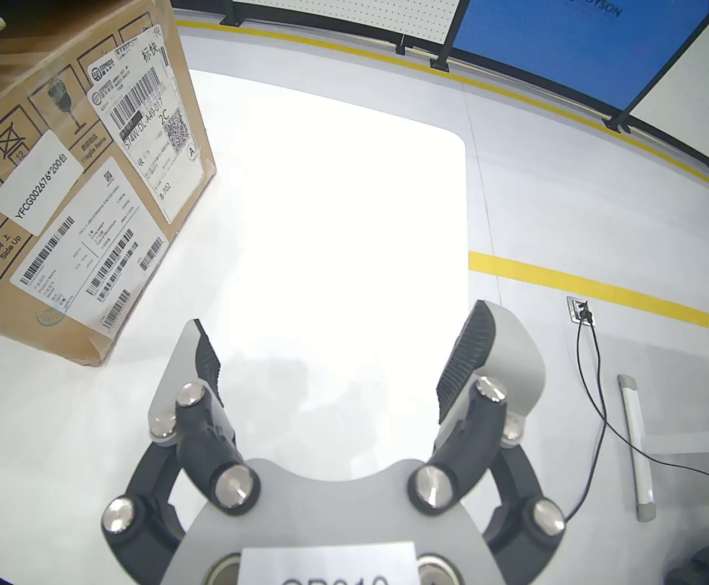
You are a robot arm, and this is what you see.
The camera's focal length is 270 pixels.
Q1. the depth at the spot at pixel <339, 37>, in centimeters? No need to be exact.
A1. 176 cm

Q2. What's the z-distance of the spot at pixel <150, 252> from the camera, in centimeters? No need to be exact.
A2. 23 cm

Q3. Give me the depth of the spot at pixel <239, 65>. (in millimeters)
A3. 1499 mm

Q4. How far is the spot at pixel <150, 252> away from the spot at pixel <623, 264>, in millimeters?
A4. 1817 mm

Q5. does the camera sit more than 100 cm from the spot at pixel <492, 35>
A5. Yes

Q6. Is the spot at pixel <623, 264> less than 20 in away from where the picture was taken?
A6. No

